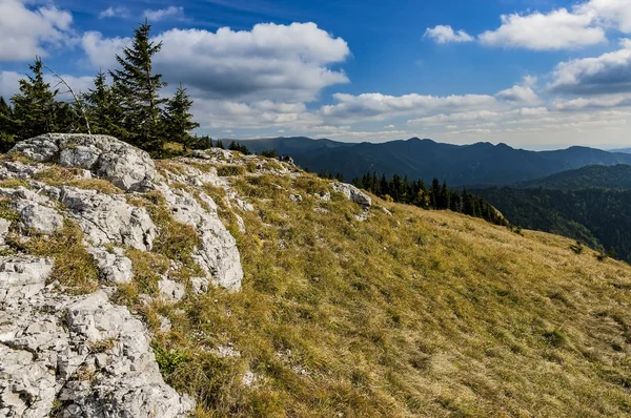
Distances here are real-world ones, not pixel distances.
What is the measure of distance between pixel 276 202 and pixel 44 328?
14889 mm

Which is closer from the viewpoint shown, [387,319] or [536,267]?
[387,319]

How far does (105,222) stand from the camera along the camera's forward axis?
32.7 ft

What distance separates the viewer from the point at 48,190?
10148 millimetres

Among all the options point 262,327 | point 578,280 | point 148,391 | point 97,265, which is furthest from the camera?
point 578,280

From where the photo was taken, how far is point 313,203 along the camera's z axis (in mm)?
22391

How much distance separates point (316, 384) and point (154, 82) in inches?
1518

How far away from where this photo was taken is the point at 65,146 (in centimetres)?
1367

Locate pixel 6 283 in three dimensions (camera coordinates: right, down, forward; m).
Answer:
(-6.69, 1.61, 6.80)

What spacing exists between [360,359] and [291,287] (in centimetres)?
429

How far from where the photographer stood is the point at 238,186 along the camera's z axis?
21.4 m

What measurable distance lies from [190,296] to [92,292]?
8.77ft

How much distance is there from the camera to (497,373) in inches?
450

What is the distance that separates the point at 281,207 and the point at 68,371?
48.9 ft

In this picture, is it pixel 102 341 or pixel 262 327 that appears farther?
pixel 262 327

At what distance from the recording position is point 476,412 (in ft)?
29.6

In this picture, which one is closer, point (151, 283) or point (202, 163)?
point (151, 283)

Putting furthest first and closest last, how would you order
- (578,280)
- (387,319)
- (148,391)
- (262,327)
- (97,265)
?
(578,280) > (387,319) > (262,327) > (97,265) > (148,391)

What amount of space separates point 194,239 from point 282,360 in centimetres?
543

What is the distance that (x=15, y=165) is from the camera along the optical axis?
1213cm

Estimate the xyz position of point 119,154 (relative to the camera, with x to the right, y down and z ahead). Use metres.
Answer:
(-8.67, -2.39, 13.87)

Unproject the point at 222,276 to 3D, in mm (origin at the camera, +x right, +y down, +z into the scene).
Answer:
(-3384, 2466, 11406)

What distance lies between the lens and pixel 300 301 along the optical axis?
12.8 m
